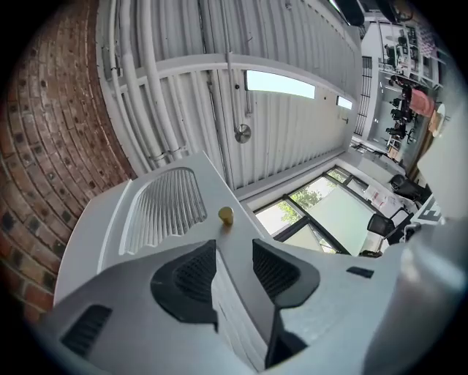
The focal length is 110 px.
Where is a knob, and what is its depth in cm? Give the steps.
Location: (226, 215)
Endpoints: (222, 208), (232, 223)
Size in pixels = √((232 − 222)² + (223 − 208)²) = 18 px
Actual size ≈ 2.4 cm
Distance = focal length × actual size / size in pixels = 110 × 2.4 / 18 = 14.7 cm
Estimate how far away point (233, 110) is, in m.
1.247
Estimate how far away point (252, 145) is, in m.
1.683
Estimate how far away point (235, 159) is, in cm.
170.0
